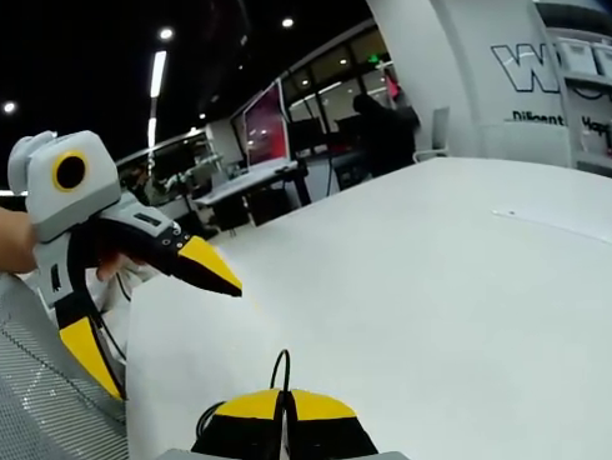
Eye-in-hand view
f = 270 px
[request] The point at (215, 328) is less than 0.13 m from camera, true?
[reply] Nope
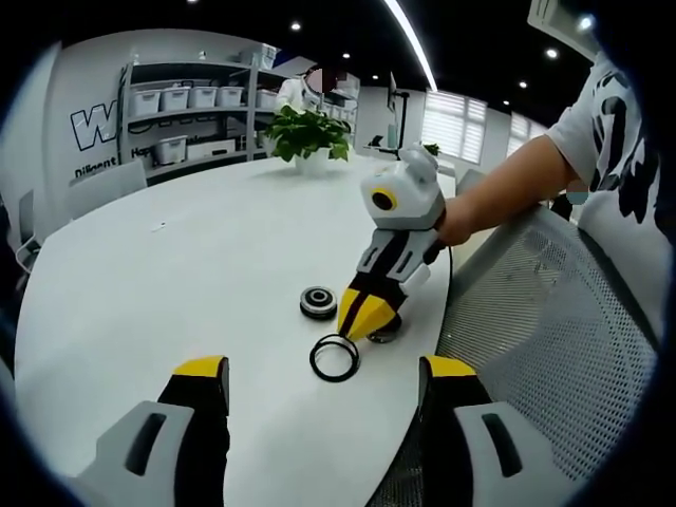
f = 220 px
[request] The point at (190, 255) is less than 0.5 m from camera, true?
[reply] Yep
